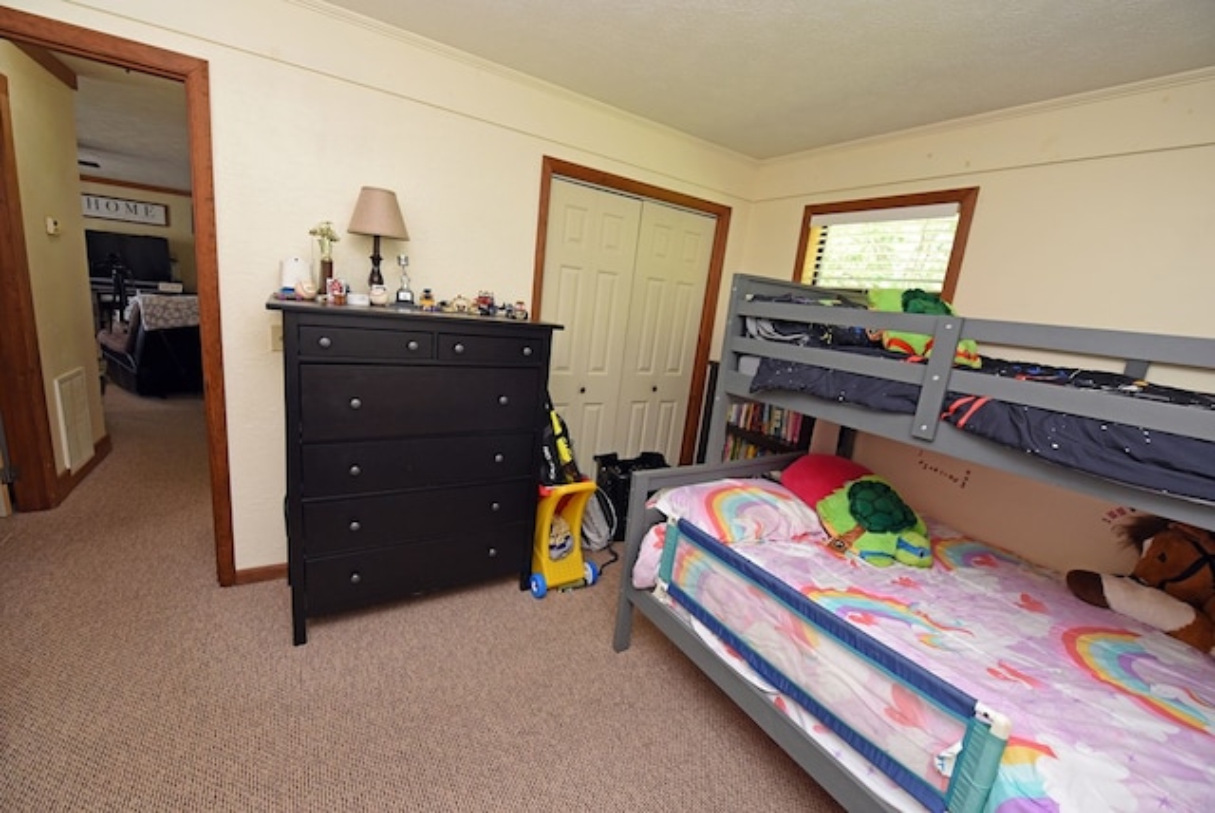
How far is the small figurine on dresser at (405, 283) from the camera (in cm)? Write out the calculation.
Edges: (405, 254), (405, 306)
True size ~ 23.4 cm
Size in the image = 306 - 254 = 52 px
Focal length ~ 500 px
Distance from the camera = focal length * true size / size in the image = 500 * 23.4 / 52 = 225.0 cm
